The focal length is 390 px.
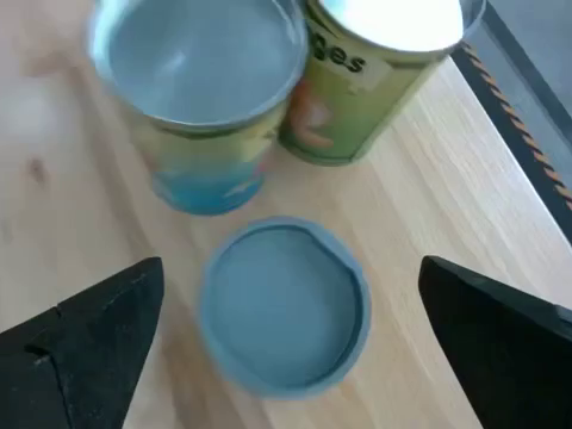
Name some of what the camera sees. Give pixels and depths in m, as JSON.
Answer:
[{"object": "blue-grey-topped can", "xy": [285, 303], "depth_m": 0.143}]

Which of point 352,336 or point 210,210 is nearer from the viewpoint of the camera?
point 352,336

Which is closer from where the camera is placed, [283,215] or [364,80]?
[364,80]

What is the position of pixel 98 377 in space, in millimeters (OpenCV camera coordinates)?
(-35, 30, 71)

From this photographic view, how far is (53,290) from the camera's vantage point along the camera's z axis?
0.22m

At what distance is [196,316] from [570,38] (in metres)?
1.72

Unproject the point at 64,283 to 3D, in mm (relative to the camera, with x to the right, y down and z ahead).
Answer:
(-132, 41, 224)

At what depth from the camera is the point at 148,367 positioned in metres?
0.22

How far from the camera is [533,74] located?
1.34 m

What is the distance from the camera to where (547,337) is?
67 millimetres

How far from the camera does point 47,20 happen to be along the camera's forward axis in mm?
273

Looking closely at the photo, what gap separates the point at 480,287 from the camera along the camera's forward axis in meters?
0.09

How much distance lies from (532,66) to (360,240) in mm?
1477

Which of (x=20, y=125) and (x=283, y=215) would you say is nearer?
(x=283, y=215)

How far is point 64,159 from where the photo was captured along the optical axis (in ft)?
0.81

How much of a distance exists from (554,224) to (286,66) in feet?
0.65

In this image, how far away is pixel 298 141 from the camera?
21.9 cm

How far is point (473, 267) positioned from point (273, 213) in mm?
114
